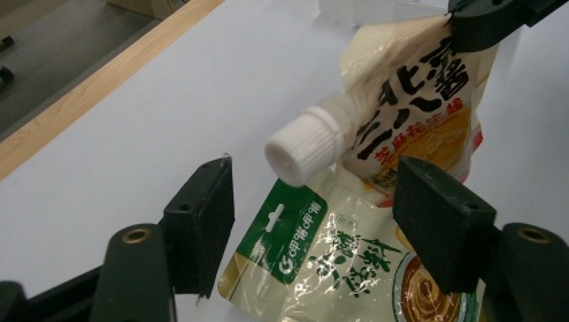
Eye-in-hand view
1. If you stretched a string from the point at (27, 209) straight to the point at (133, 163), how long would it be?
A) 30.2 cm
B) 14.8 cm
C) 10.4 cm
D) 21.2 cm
C
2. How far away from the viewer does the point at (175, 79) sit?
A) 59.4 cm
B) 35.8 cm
B
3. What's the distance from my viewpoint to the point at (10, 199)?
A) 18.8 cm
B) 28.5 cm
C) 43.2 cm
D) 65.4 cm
B
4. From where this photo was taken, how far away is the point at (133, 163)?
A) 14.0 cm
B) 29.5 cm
B
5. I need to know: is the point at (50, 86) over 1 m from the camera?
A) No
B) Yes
B
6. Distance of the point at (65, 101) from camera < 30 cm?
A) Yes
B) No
B
